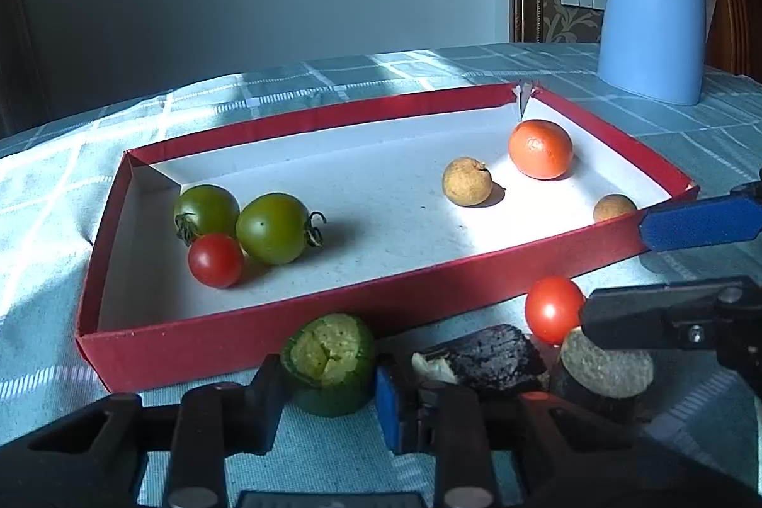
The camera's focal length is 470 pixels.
True or false: from the camera, it is false that the green cucumber stub is left of the blue kettle? false
Is the list [the green cucumber stub, the tan round fruit at (465, 180)] already sorted by image x from smallest to largest, with x growing rightward? yes
Which would a tape measure from the camera show a bigger reading for, the blue kettle or the green cucumber stub? the blue kettle
If someone denied that the small red tomato at (556, 302) is farther from the camera than the blue kettle, would they be right or wrong? right
If a portrait-mode effect kept the foreground crisp and blurred the background, which of the small red tomato at (556, 302) or the tan round fruit at (465, 180) would end up blurrier? the tan round fruit
After swapping the tan round fruit at (465, 180) with the blue kettle, is the blue kettle on the right or left side of the tan round fruit at (465, 180), as seen by the camera? left
